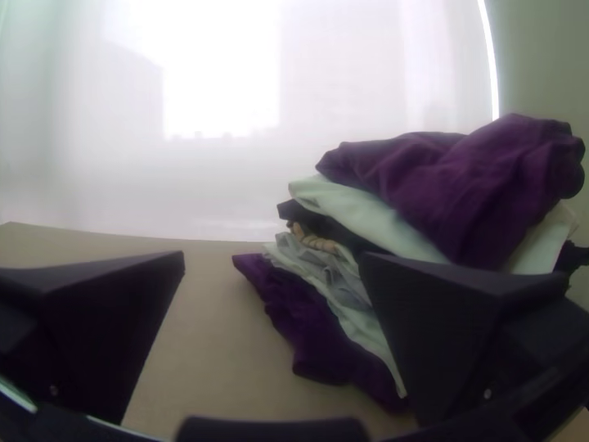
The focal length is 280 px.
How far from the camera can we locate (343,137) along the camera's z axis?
64.4 cm

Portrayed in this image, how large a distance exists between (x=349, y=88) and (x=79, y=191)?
828 mm

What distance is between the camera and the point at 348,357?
8.55 inches

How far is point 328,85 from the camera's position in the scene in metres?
0.608

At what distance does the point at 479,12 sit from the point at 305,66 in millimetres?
604

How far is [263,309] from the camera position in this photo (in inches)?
13.60

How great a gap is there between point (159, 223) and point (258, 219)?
27.3 centimetres

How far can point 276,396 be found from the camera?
212mm

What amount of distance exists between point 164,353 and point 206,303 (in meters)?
0.107

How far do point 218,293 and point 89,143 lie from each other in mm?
632

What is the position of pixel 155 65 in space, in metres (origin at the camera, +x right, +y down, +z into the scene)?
(-0.359, -0.397, 0.580)

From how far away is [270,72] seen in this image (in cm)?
59.7

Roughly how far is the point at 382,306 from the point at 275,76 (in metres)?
0.631

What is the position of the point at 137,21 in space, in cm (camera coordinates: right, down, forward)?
(-42.7, -53.9, 53.7)

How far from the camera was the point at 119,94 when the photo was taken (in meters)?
0.598

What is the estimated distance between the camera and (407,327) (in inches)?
3.04

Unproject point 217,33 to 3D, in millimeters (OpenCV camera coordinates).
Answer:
(-186, -460, 562)

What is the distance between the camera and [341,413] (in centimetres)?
19.1

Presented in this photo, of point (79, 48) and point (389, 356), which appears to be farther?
point (79, 48)

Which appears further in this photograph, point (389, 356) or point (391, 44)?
point (391, 44)

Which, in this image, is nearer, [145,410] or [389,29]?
[145,410]
